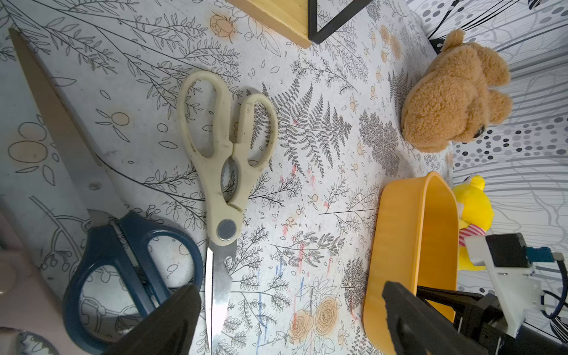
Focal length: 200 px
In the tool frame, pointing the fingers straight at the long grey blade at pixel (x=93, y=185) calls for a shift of 0.11m left and 0.03m up.
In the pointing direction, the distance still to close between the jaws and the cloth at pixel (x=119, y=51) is 0.08m.
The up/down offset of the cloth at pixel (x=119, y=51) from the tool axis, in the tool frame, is 0.10m up.
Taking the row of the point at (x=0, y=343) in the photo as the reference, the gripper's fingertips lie above it.
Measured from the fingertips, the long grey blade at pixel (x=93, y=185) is 0.12m away.
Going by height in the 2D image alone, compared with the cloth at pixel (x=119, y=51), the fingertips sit lower.
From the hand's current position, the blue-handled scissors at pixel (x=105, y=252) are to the left.
